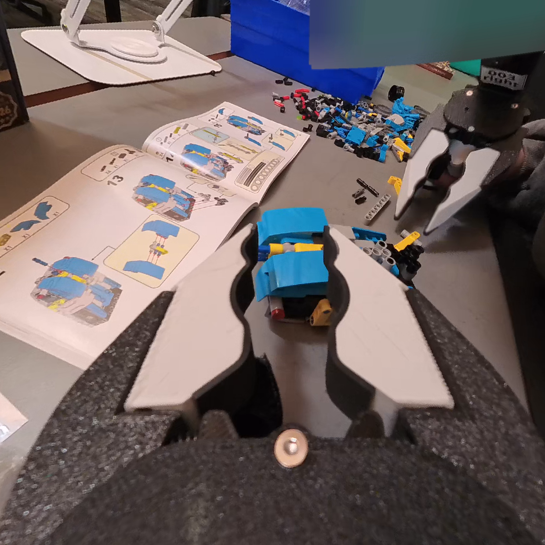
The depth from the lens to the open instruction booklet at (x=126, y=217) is 22 cm.
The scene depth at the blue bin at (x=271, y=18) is 48 cm.
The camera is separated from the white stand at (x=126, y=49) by 42 cm.
